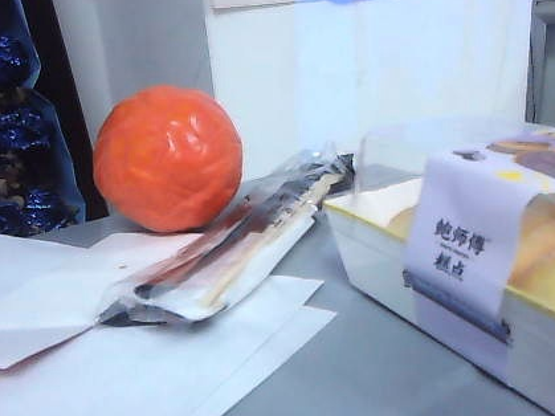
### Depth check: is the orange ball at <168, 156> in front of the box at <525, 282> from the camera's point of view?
No

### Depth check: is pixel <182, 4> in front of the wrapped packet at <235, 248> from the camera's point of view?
No

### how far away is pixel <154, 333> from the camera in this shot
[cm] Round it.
Roughly 21 cm

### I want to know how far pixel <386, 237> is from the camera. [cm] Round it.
Roughly 21 cm

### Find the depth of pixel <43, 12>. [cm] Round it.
Roughly 52 cm

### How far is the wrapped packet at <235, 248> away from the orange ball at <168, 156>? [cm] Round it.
Roughly 6 cm

